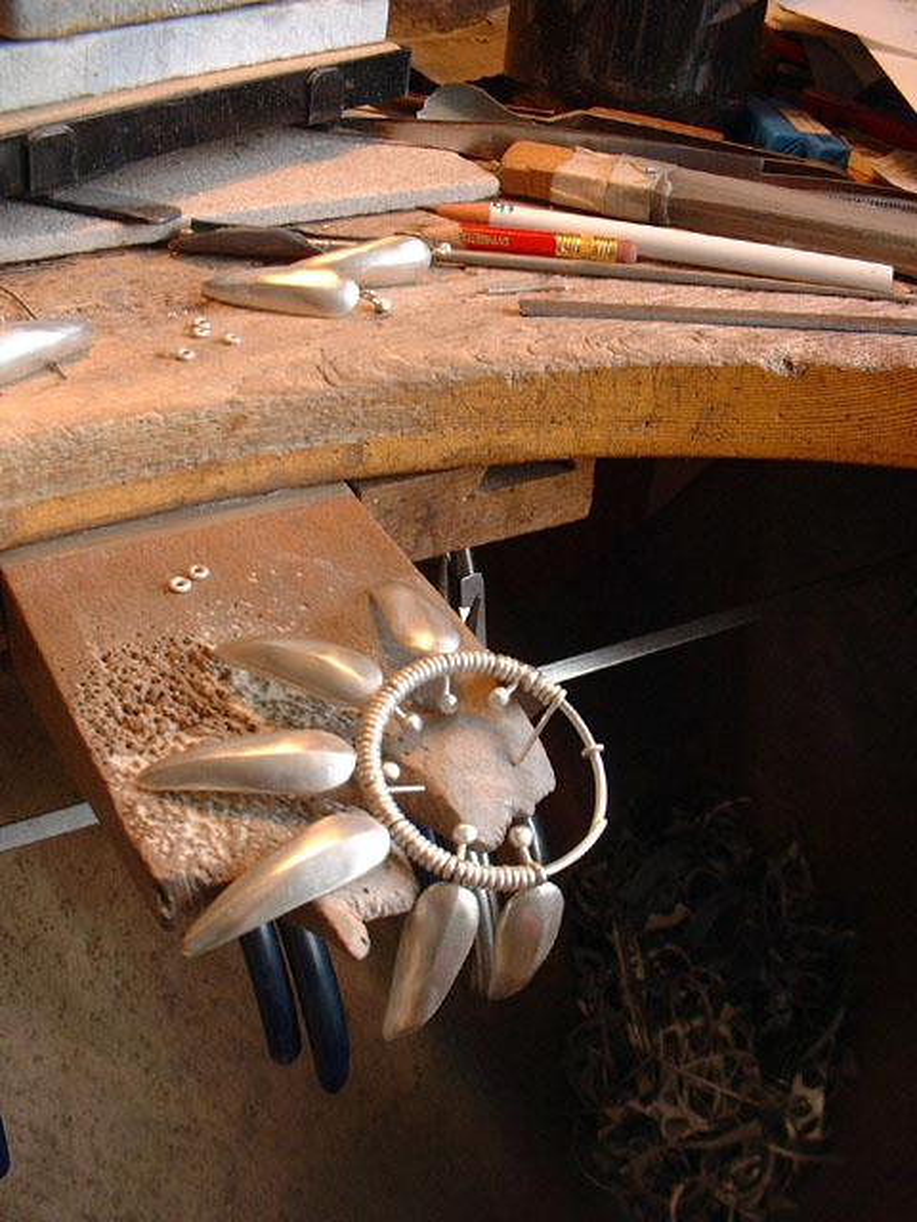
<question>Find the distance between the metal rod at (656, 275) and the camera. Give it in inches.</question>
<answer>~28.0 inches</answer>
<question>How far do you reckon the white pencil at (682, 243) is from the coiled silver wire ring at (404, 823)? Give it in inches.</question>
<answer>~12.2 inches</answer>
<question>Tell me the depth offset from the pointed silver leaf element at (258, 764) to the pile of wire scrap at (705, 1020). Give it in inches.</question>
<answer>~19.8 inches</answer>
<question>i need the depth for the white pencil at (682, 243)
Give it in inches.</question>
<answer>~28.6 inches</answer>
